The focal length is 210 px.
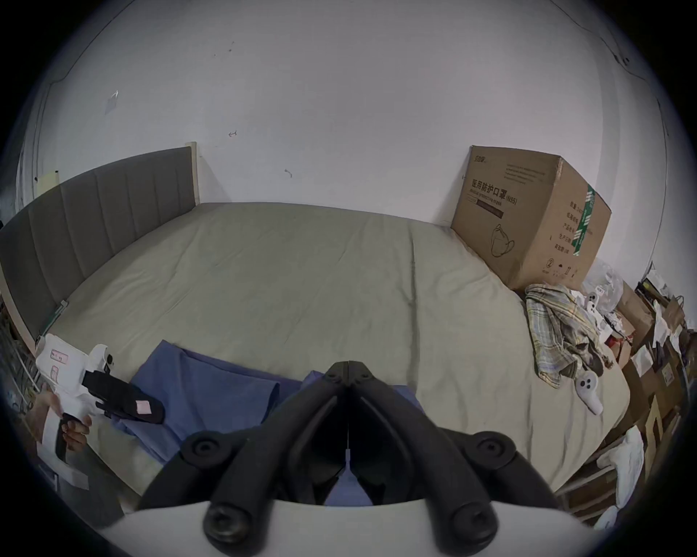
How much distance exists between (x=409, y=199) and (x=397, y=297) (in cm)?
75.0

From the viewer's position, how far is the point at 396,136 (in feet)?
2.729

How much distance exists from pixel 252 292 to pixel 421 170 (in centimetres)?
96.9

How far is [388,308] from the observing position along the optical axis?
0.423 meters

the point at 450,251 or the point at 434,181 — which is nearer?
the point at 450,251

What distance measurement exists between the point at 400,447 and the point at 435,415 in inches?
10.14

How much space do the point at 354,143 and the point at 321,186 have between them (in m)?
0.274

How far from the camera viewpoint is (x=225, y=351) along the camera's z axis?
0.276 m

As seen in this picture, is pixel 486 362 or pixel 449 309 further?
pixel 449 309

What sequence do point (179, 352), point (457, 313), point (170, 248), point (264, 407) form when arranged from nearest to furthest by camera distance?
point (264, 407) < point (179, 352) < point (457, 313) < point (170, 248)

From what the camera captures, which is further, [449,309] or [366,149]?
[366,149]

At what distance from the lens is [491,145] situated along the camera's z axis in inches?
31.42

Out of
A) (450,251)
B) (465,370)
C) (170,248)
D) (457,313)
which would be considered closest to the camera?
(465,370)

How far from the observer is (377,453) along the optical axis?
63 millimetres

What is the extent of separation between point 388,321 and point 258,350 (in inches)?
9.55

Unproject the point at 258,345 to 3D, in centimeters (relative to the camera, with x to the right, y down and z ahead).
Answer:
(-14.5, 10.7, 30.1)

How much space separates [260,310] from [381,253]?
15.91 inches

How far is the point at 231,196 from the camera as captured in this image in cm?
98.6

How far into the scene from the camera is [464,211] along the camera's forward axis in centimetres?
92.8

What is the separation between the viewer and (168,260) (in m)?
0.454

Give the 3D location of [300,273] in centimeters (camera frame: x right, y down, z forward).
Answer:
(-11.5, -1.3, 48.6)

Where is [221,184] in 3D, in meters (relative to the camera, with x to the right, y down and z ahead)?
(-0.716, -0.531, 0.943)

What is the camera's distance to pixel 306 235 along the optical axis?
675mm
